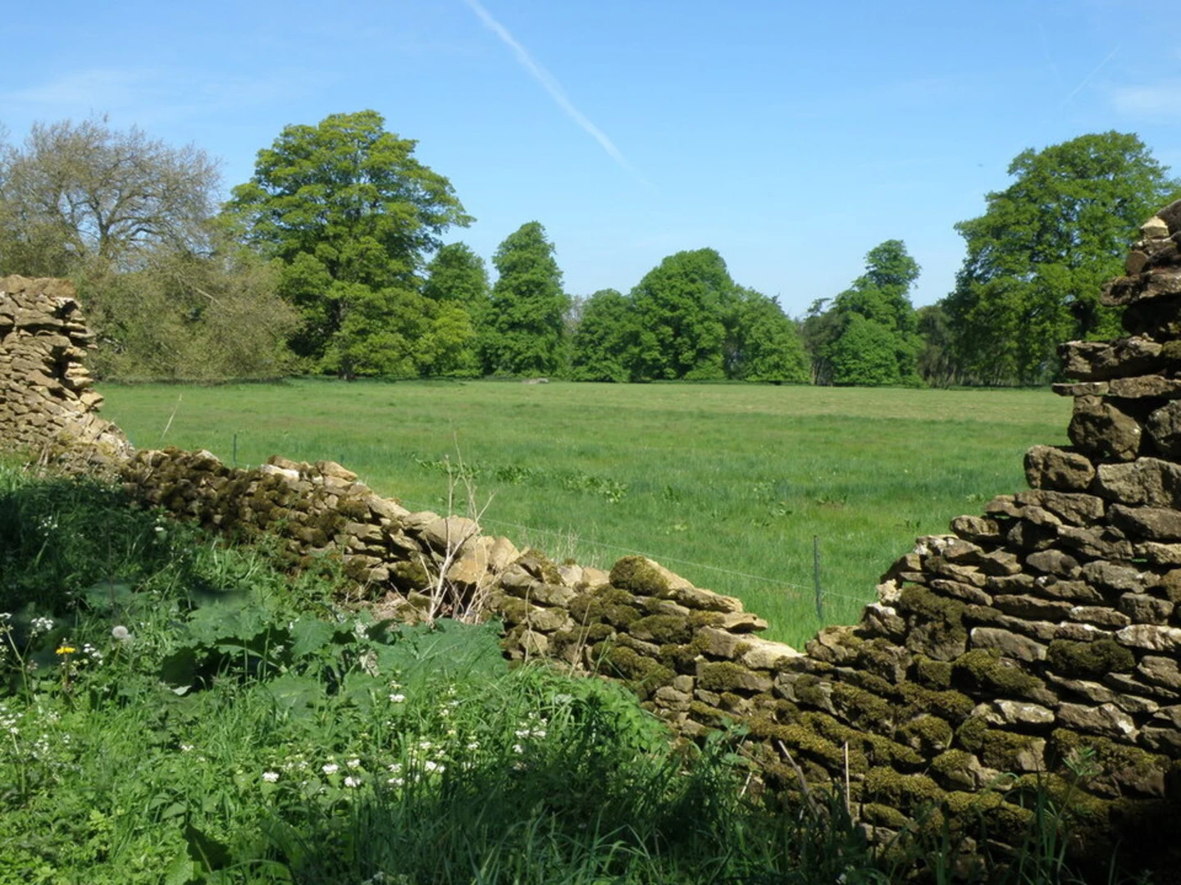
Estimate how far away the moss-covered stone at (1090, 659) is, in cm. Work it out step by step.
Edge pixels: (1047, 659), (1134, 658)
Actual size ≈ 22.1 cm
Size in pixels = sqrt((1134 - 1047)^2 + (659 - 658)^2) = 87 px
Focal length ≈ 1530 px
Depth = focal length * actual size / size in pixels = 1530 * 22.1 / 87 = 388.7 cm
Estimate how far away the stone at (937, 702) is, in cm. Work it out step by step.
Edge pixels: (899, 686), (971, 713)
Actual size ≈ 24.1 cm
Size in pixels = sqrt((971 - 899)^2 + (713 - 686)^2) = 77 px
Depth = focal length * actual size / size in pixels = 1530 * 24.1 / 77 = 478.9 cm
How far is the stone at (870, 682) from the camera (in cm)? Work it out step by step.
Edge pixels: (836, 670), (897, 693)
Actual size ≈ 18.7 cm
Size in pixels = sqrt((897 - 836)^2 + (693 - 670)^2) = 65 px
Depth = focal length * actual size / size in pixels = 1530 * 18.7 / 65 = 440.2 cm
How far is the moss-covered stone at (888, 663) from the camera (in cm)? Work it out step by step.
Edge pixels: (864, 644), (911, 663)
Actual size ≈ 14.5 cm
Size in pixels = sqrt((911 - 864)^2 + (663 - 644)^2) = 51 px
Depth = focal length * actual size / size in pixels = 1530 * 14.5 / 51 = 435.0 cm
